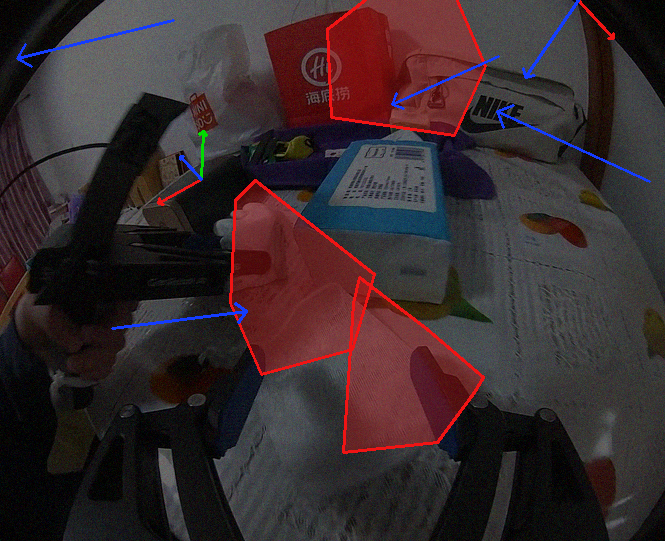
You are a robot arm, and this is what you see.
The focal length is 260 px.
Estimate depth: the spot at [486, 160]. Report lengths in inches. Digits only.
12.3
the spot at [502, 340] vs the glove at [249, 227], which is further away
glove at [249, 227]
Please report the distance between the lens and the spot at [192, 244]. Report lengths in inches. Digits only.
7.3
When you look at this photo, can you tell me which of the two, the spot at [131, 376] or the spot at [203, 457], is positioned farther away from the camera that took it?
spot at [131, 376]
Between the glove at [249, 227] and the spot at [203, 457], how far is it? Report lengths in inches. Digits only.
7.6
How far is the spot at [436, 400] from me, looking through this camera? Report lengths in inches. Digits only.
3.2
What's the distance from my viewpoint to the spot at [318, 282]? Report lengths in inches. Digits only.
6.8
